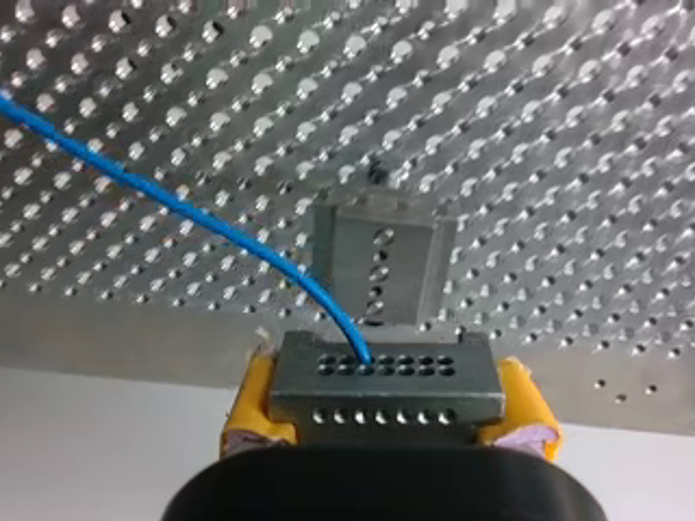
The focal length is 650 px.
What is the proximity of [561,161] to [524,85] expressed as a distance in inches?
1.69

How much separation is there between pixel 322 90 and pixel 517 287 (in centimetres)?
14.3

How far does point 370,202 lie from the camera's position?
0.653 feet

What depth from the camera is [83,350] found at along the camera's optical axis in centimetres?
39.5

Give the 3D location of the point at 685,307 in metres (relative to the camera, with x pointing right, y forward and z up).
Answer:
(0.180, 0.342, -0.025)

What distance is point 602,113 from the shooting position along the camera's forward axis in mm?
286

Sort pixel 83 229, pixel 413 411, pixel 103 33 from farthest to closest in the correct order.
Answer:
pixel 83 229, pixel 103 33, pixel 413 411

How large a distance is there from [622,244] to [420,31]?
14.8 centimetres

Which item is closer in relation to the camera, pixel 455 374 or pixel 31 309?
pixel 455 374

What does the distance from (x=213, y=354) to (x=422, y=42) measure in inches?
8.51

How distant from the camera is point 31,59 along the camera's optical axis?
0.30m

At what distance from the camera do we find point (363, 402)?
11.0 centimetres

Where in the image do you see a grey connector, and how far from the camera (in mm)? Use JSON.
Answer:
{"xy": [383, 389], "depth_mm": 110}

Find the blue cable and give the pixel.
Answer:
(144, 187)

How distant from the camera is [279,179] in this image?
12.50 inches

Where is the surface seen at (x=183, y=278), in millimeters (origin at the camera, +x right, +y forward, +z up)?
(-89, 360, -10)

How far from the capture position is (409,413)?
0.11 m

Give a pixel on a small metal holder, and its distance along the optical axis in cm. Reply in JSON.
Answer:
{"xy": [383, 263], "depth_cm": 20.4}

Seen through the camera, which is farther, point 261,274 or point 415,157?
point 261,274

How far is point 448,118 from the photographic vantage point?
29.4 cm
